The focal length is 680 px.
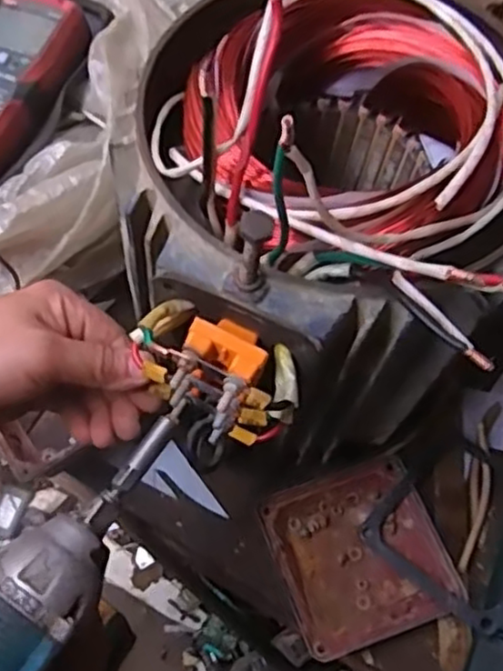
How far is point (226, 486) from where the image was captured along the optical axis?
1.778ft

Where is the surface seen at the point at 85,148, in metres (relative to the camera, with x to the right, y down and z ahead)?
(-0.128, -0.141, 0.527)

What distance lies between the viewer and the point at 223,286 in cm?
32.4

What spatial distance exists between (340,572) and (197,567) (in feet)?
1.243

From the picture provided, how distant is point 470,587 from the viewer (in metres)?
0.516

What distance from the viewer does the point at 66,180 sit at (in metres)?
0.498

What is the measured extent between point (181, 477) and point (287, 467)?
0.087 meters

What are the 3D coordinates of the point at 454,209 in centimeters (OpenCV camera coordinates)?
(9.5, -5.8, 33.5)

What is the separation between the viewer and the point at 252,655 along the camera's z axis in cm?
113.9

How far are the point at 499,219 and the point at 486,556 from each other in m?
0.298

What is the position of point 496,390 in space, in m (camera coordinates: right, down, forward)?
(0.206, 0.049, 0.595)

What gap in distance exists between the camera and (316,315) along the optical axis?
323 mm

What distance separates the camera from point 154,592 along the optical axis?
1267 millimetres

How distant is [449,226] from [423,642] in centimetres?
32.4

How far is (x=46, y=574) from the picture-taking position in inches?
11.84

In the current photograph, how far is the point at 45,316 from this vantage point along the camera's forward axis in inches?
14.03
